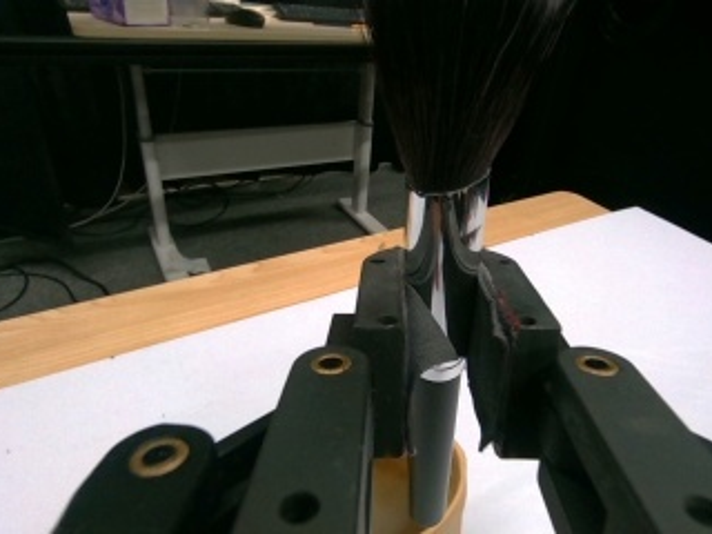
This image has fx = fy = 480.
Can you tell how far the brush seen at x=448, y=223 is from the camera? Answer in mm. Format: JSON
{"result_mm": 84}
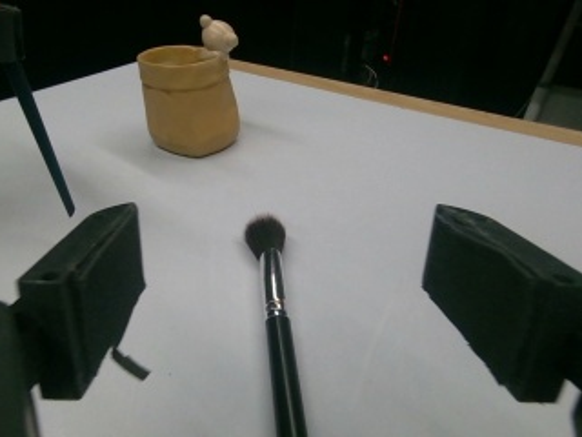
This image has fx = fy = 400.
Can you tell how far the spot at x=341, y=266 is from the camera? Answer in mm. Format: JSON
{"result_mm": 233}
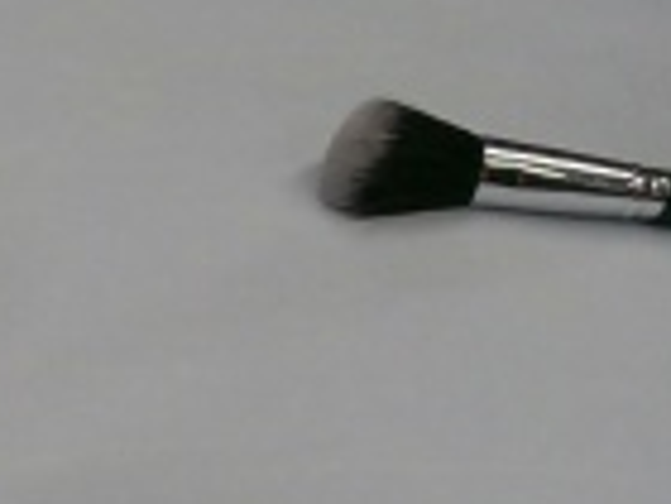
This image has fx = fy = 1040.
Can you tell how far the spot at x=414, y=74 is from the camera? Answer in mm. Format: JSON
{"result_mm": 311}
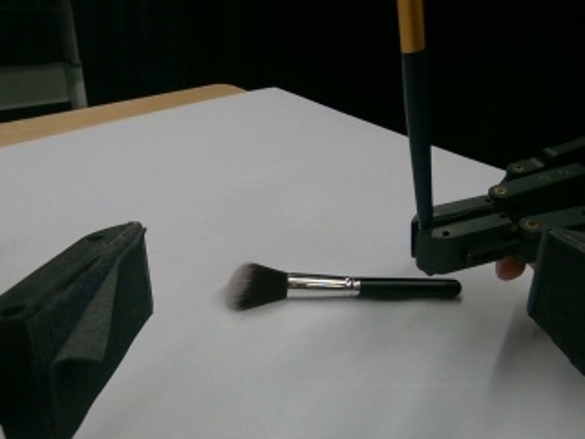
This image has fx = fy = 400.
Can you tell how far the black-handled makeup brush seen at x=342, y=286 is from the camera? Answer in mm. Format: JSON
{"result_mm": 245}
